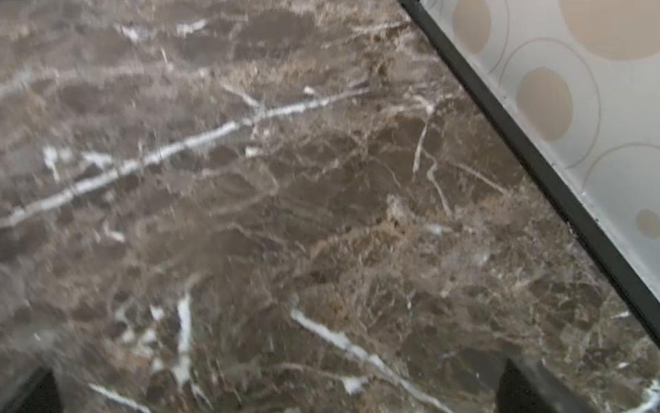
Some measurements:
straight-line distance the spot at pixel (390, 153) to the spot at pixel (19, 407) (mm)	259
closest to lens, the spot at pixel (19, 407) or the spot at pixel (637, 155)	spot at pixel (19, 407)
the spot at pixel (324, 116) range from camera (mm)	326
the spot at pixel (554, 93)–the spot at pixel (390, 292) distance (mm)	228
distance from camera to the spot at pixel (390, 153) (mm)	315
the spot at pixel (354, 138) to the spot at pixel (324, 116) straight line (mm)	27
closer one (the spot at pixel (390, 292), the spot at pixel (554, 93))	spot at pixel (390, 292)
